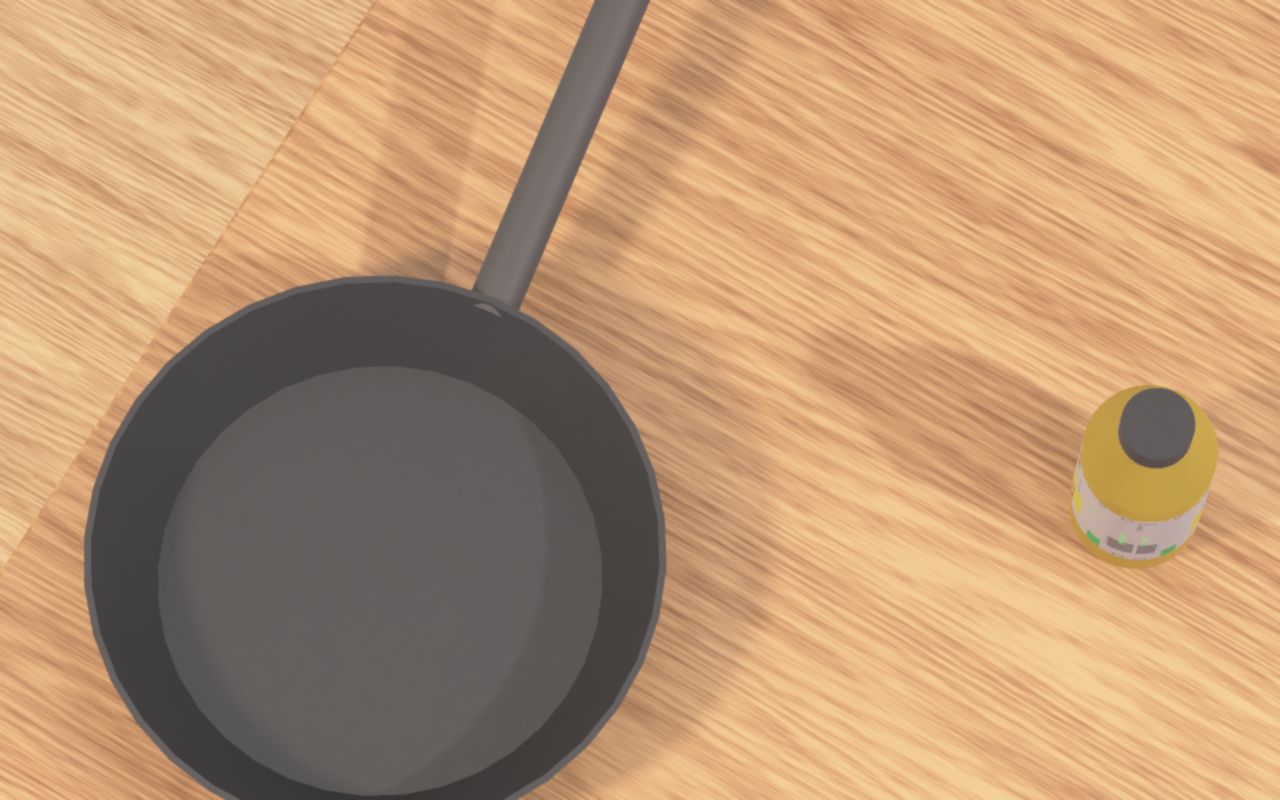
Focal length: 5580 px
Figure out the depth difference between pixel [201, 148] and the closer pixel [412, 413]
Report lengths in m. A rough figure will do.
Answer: 0.7 meters
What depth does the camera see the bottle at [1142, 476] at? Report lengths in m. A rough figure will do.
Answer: 2.2 meters
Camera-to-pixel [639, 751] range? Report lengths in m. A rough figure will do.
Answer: 2.3 meters
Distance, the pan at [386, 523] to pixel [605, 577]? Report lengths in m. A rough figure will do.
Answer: 0.1 meters
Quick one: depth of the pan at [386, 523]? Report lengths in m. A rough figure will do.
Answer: 2.3 meters
